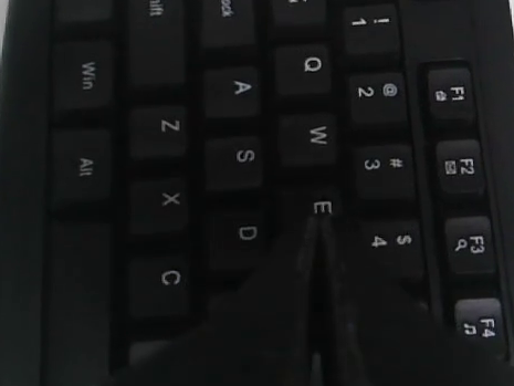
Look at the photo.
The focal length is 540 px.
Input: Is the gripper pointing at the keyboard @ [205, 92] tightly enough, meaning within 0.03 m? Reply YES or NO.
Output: NO
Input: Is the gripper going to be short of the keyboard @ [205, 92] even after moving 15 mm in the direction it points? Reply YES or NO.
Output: YES
